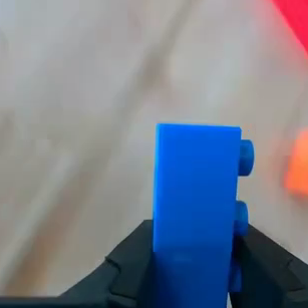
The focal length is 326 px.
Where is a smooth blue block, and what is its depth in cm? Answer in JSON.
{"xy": [197, 221], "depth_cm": 8.1}
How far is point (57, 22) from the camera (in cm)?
14.3
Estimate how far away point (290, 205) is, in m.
0.17
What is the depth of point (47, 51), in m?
0.14
